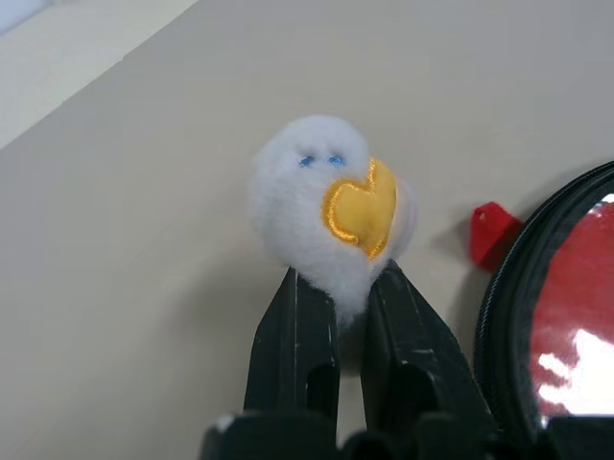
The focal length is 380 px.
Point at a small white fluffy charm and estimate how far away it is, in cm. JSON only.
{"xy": [326, 208], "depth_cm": 7.6}
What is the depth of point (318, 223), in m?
0.07
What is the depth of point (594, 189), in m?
0.14
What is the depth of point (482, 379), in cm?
12.2
